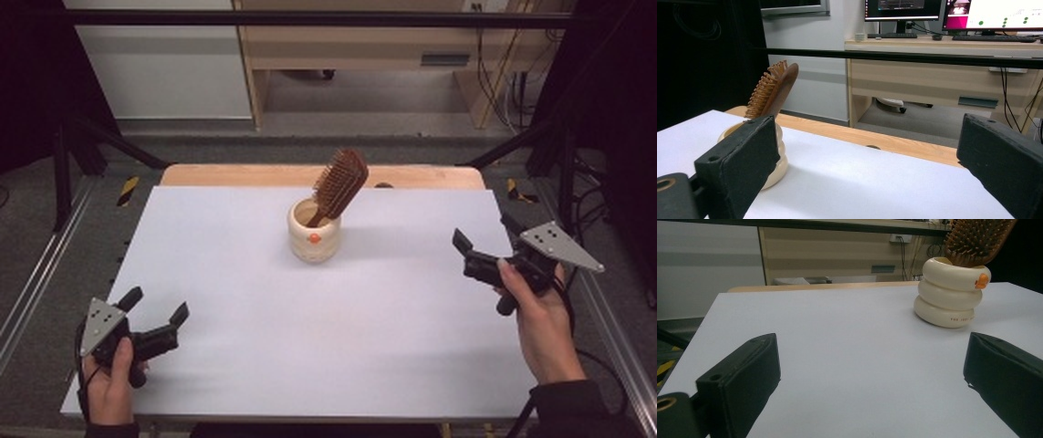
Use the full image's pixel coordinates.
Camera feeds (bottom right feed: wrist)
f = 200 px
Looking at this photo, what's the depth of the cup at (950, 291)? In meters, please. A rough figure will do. 0.30
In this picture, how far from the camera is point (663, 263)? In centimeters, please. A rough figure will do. 109
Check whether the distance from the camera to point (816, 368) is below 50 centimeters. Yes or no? yes
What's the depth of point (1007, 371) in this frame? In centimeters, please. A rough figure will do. 7
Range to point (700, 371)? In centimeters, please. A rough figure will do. 21
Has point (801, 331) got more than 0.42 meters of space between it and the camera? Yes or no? no
